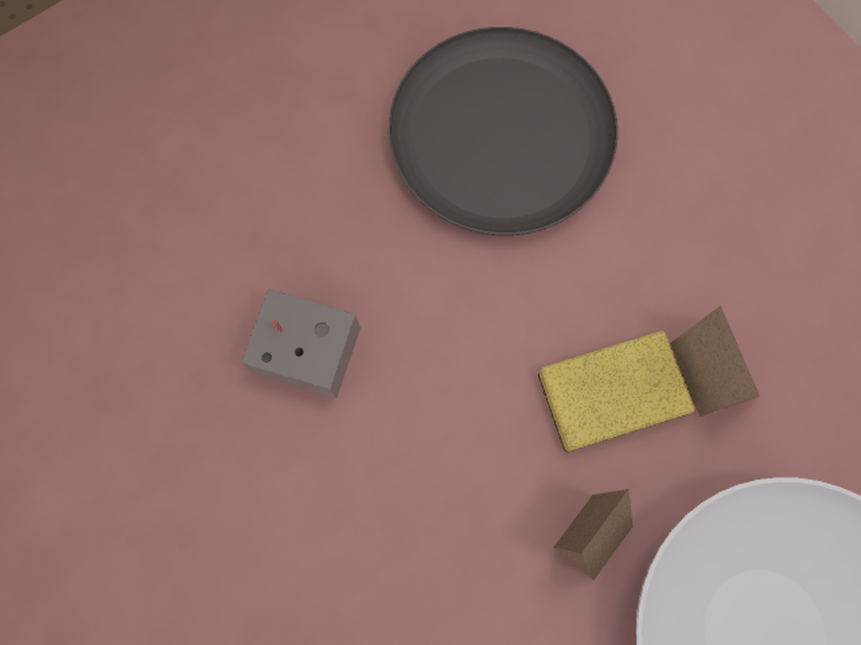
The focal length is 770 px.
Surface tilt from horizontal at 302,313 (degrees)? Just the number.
0

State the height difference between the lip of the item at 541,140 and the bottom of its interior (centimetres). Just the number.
1.6

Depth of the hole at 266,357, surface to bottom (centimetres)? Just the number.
0.9

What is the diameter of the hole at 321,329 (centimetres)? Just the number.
1.2

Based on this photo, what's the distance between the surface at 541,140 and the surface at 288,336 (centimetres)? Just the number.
28.3

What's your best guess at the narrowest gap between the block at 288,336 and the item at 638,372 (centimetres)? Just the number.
15.3

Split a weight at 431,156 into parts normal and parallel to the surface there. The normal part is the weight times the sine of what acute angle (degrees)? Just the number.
90

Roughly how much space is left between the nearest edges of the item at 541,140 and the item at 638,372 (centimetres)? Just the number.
11.1

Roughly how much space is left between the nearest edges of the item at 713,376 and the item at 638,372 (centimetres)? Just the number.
0.8

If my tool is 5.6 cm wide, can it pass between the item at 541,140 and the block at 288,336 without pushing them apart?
Yes.

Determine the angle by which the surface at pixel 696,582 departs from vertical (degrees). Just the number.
59

